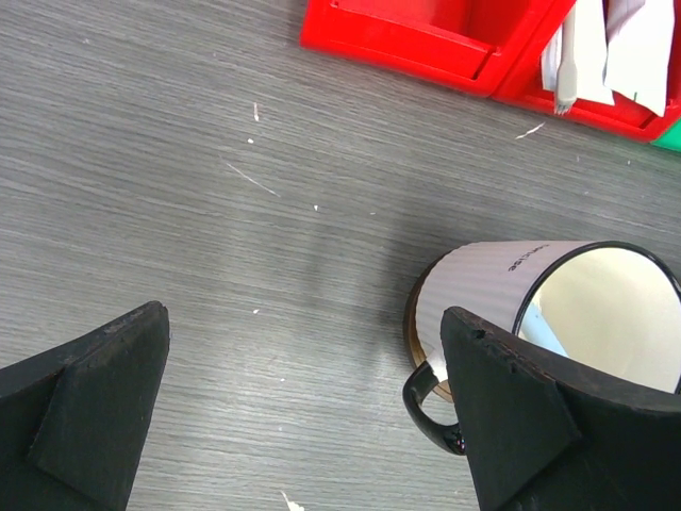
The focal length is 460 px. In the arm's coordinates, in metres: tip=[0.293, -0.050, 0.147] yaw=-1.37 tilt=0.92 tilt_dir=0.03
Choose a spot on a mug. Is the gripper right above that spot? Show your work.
Mug: pixel (588, 295)
Going straight down, the gripper lands at: (259, 293)
Offset right in the image ≈ 0.151 m
Offset up in the image ≈ 0.002 m
Image right, in the arm's axes = (cos(yaw), sin(yaw)) = (cos(-1.37), sin(-1.37)) = (0.199, -0.980)
Image up, in the arm's axes = (-sin(yaw), cos(yaw)) = (0.980, 0.199)
Move = offset right × image right + offset up × image up = 0.151 × (0.199, -0.980) + 0.002 × (0.980, 0.199) = (0.032, -0.148) m
Goal = tip + move = (0.293, -0.050) + (0.032, -0.148) = (0.325, -0.198) m
Distance to move = √(0.032² + (-0.148)²) = 0.151 m
Lined up (within 0.02 m)? 0.151 ≥ 0.02, so no
